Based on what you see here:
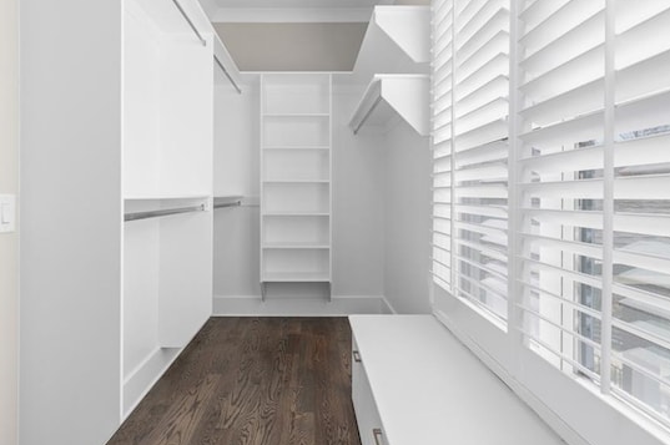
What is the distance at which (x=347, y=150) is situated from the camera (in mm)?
4560

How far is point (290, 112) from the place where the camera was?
177 inches

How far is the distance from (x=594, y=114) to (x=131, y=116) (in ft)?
7.77

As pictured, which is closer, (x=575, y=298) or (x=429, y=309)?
(x=575, y=298)

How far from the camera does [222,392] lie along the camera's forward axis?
280cm

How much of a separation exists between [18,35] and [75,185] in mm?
510

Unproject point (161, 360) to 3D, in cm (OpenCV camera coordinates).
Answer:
(-105, 84, 323)

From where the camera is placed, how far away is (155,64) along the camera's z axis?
3.00m

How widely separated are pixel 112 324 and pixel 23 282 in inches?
13.1

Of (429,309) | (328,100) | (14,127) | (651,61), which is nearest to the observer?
(651,61)

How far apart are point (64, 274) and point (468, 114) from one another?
4.71ft

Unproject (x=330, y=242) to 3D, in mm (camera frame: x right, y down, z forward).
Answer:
(-39, 166, 4350)

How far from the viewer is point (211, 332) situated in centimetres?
406

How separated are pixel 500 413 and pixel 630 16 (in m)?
0.94

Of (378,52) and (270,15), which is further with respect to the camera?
(270,15)

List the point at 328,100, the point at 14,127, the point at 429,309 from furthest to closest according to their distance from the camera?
the point at 328,100, the point at 429,309, the point at 14,127

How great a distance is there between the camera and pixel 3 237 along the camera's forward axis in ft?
5.40

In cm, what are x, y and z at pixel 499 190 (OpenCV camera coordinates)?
(50, -10, 154)

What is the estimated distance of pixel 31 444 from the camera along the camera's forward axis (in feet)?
5.82

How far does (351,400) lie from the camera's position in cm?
264

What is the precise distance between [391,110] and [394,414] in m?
2.38

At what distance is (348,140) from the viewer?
4549mm

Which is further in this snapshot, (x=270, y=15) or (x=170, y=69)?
(x=270, y=15)
